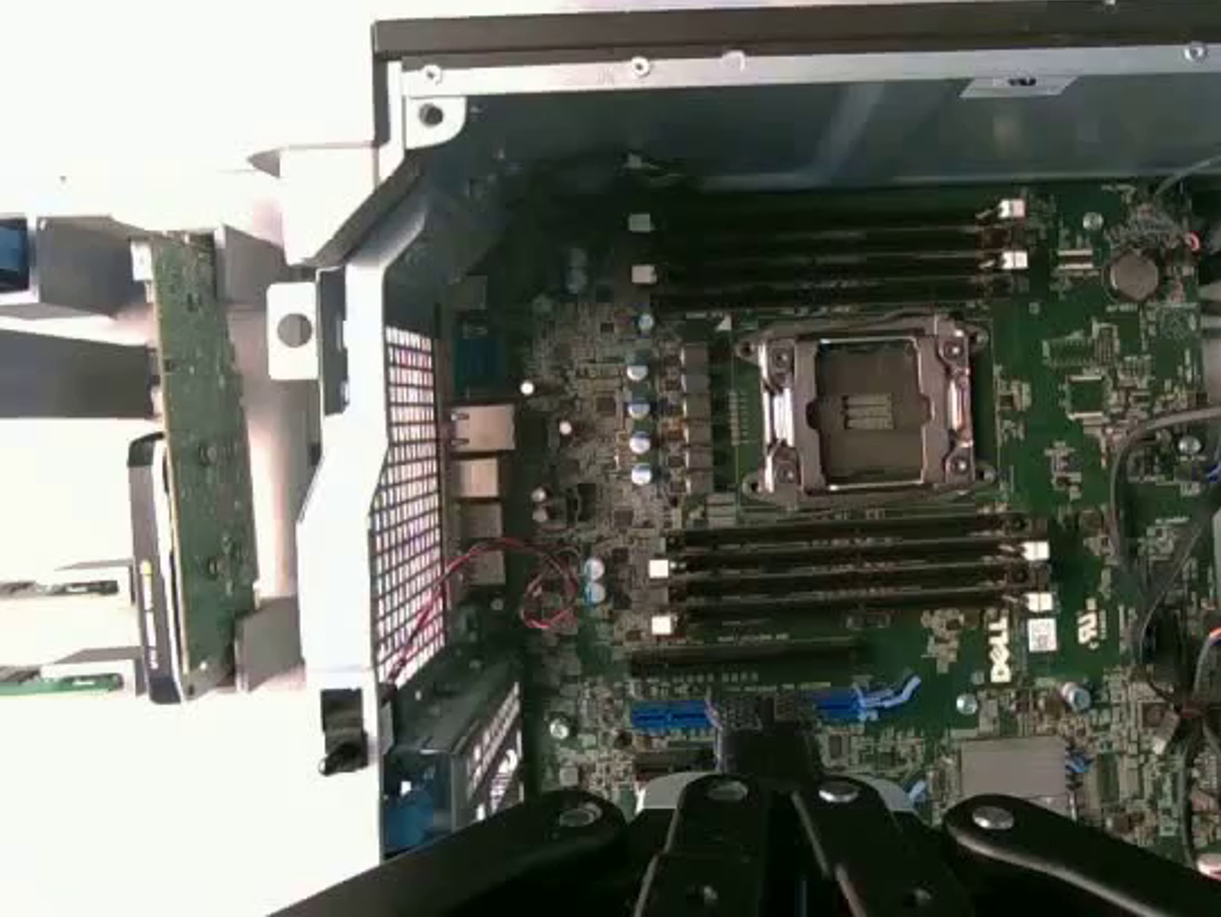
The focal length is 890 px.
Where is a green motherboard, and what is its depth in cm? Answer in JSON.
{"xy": [1084, 398], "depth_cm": 36.5}
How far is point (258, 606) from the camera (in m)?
0.350
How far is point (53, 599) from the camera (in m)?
0.357
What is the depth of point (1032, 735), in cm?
36.0
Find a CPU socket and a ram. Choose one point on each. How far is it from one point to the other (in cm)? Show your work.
CPU socket: pixel (870, 409), depth ≈ 36.0 cm
Ram: pixel (46, 685), depth ≈ 34.3 cm
Gap across the image ≈ 34.1 cm
Depth gap = 36.0 − 34.3 = 1.7 cm
Distance = √(gap across the image² + depth gap²) = √(34.1² + 1.7²) = 34.1 cm
